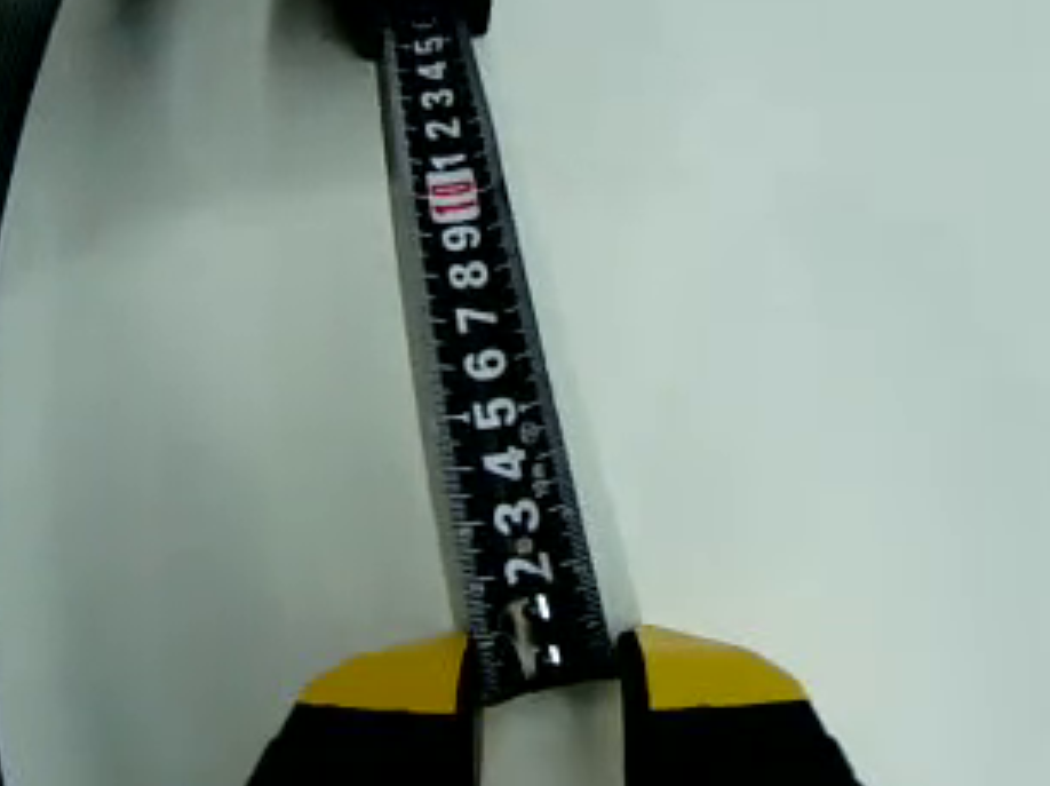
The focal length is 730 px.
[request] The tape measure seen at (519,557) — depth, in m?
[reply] Depth: 0.120 m.
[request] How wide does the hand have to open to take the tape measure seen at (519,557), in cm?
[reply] The tape measure seen at (519,557): about 2.4 cm.
